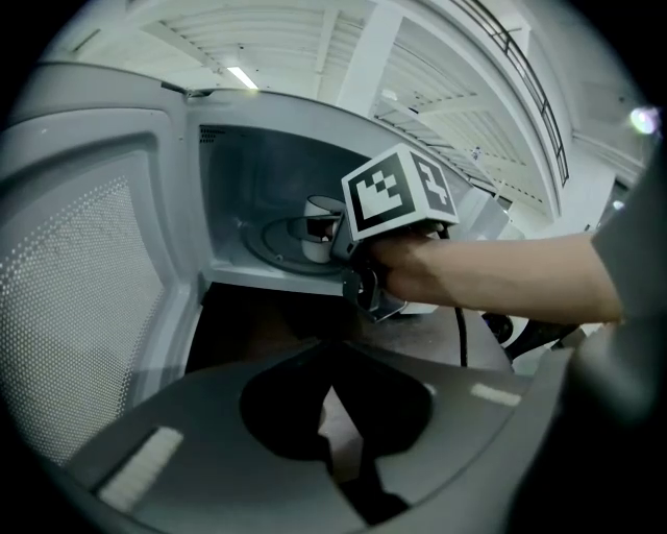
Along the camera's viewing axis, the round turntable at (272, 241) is 27.2 cm out.
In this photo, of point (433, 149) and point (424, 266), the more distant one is point (433, 149).
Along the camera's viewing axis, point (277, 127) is 10.2 cm out.
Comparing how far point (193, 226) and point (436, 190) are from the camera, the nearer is point (436, 190).
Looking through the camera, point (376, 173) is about 10.8 cm away.
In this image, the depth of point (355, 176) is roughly 12.3 cm.
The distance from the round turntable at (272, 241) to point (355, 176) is 19.8 cm.
